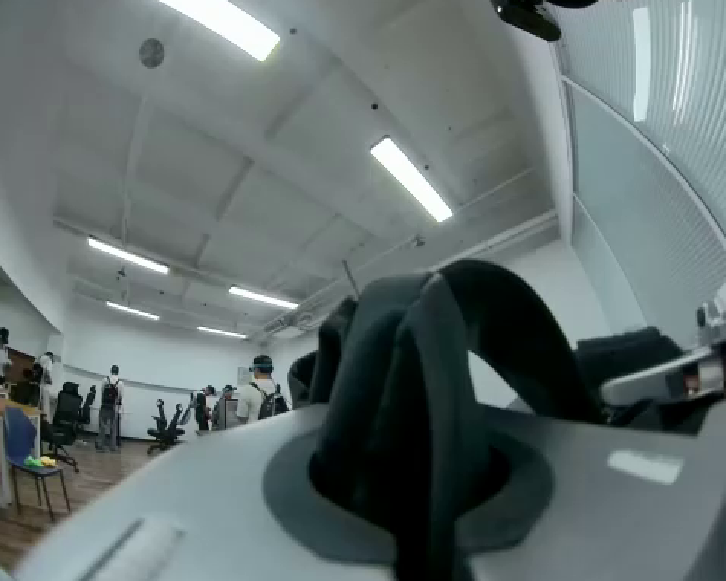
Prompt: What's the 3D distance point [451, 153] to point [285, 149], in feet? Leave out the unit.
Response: 6.8

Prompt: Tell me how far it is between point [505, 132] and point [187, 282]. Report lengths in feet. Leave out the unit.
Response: 20.3

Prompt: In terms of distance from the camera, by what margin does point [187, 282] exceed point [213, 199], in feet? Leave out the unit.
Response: 4.6

